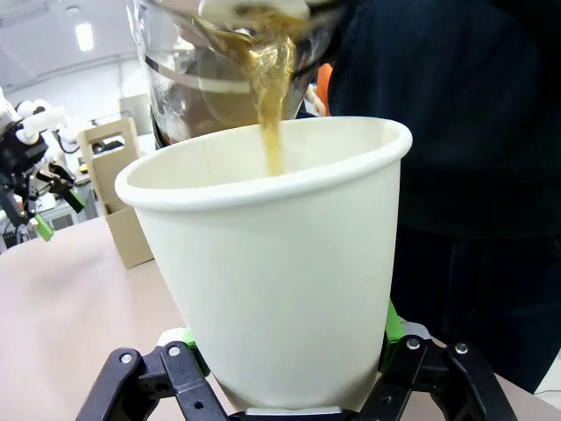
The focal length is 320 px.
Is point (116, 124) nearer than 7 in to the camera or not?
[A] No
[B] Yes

A

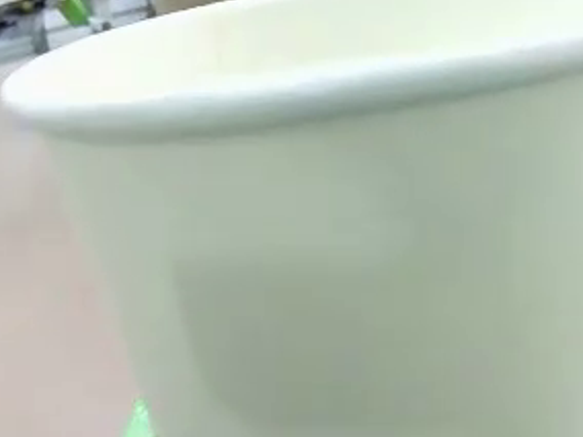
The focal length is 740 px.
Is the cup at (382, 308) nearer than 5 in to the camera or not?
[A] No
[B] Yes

B

